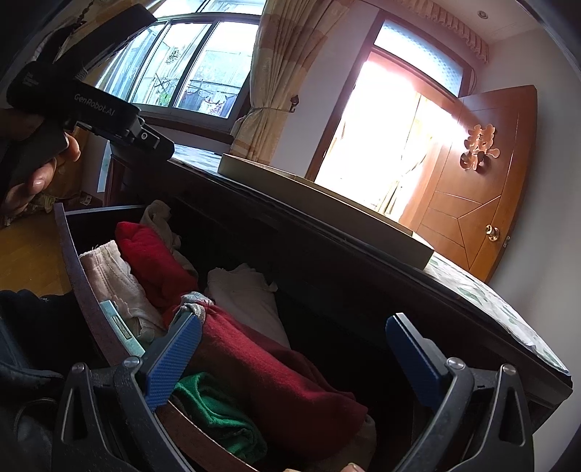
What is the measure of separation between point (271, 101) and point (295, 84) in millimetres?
199

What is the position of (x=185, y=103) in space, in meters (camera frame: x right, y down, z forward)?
(-0.765, -1.063, 1.256)

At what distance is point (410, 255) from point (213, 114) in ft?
5.17

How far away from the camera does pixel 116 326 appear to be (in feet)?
0.28

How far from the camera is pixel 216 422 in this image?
7.4cm

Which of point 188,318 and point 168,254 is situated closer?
point 188,318

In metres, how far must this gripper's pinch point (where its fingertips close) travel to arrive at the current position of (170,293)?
0.10

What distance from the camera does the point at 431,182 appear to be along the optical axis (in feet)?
3.87

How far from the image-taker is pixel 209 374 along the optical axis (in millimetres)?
99

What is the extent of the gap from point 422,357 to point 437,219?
49.59 inches

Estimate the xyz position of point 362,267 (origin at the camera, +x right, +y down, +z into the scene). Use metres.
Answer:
(0.067, 0.016, 0.203)

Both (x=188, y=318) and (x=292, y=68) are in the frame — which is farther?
(x=292, y=68)

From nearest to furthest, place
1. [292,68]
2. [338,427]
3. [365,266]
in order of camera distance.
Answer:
[338,427]
[365,266]
[292,68]

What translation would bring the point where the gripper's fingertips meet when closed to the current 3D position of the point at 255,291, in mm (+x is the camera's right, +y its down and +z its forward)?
(-39, 7, 105)

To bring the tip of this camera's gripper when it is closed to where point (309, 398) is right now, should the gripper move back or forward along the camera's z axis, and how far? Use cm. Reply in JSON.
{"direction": "back", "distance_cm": 3.3}

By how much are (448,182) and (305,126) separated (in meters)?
0.91

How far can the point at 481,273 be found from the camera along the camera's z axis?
66.4 cm

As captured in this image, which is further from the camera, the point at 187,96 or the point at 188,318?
the point at 187,96

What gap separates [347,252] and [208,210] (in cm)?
17.5

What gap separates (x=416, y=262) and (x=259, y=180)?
8.02 inches

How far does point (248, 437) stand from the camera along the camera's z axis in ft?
0.26

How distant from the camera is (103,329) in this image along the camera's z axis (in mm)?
83

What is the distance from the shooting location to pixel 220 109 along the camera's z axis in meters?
1.27

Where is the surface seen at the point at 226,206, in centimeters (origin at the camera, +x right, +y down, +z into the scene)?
(-7.4, -5.1, 25.2)

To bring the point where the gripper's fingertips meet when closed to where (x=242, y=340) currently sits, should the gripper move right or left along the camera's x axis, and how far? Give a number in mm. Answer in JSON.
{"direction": "left", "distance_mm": 27}

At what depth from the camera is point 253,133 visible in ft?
3.83

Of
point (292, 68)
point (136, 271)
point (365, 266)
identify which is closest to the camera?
point (136, 271)
